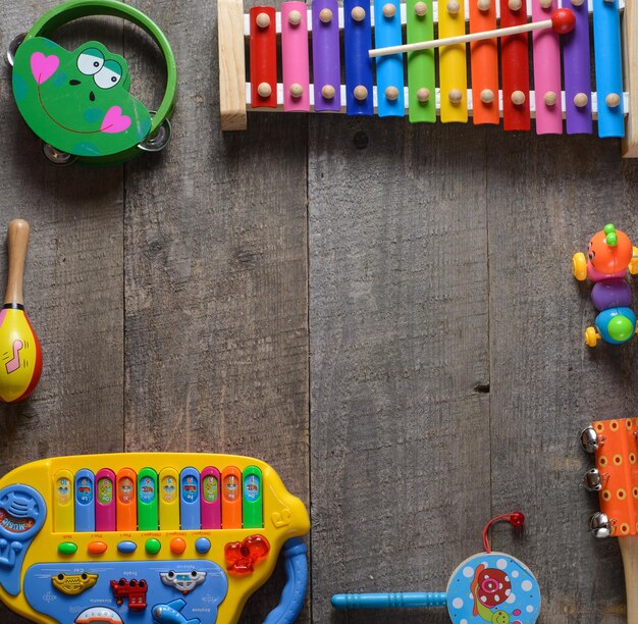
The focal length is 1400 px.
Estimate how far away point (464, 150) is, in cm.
134.1
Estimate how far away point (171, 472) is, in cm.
127.6
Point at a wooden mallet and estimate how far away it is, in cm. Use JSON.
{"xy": [555, 22], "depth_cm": 129.6}
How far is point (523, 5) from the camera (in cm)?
130.5
